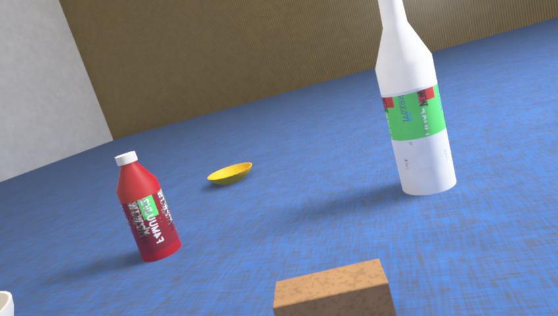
What's the z-distance of the bottle seen at [145, 210] from the camera? Roughly is fine. Reply in plain English.
=> It's roughly 575 millimeters from the lens.
What's the z-distance of the bowl seen at [229, 172] from the camera? Roughly is fine. Reply in plain English.
=> It's roughly 984 millimeters from the lens.
What's the z-distance of the point at [386, 274] from the camera? Roughly is fine. Reply in plain English.
=> It's roughly 386 millimeters from the lens.
What's the z-distance of the point at [125, 198] from the camera? Roughly is fine. Reply in plain English.
=> It's roughly 570 millimeters from the lens.
